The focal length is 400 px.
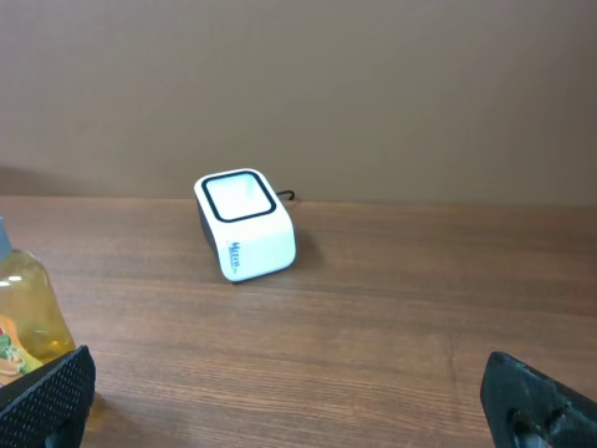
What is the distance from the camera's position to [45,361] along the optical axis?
0.879ft

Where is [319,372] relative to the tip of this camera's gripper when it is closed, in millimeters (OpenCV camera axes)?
(19, 87, 236)

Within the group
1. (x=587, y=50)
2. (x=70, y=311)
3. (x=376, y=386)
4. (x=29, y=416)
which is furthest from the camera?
(x=587, y=50)

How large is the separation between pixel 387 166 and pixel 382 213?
0.231 ft

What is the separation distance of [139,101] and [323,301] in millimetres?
420

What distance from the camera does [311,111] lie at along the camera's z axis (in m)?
0.572

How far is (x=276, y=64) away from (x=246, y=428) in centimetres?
44.8

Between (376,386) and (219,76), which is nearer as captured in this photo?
(376,386)

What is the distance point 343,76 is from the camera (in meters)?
0.544

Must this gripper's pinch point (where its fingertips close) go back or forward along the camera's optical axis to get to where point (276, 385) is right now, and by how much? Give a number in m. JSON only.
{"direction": "forward", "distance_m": 0.225}

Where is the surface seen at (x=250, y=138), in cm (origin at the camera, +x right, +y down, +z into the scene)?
(-7.2, -12.8, 60.5)

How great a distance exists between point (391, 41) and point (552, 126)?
0.793 ft

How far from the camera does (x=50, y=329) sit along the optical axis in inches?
10.52

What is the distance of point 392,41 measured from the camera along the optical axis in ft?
1.687

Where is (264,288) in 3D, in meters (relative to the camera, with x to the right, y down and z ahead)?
(-0.037, 0.070, 0.439)

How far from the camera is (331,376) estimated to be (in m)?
0.326

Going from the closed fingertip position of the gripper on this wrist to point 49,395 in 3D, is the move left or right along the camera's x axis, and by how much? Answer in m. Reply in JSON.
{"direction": "left", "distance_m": 0.045}

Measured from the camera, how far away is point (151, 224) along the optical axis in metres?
0.586

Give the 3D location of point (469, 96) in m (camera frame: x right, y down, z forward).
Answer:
(0.224, -0.167, 0.533)

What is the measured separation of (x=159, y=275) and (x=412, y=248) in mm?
305

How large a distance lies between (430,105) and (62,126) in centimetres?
56.9

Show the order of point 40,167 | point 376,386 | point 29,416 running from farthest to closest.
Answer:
point 40,167 > point 376,386 > point 29,416

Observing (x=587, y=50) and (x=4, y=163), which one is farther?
(x=4, y=163)

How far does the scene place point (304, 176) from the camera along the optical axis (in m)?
0.622

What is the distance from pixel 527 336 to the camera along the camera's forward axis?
35.9 cm

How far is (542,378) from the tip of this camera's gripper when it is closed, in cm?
5.2
